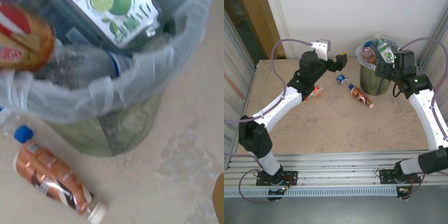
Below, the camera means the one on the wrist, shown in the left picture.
Distance between end-effector fingertips and the brown bottle at (54, 181)?
Close to 292 millimeters.
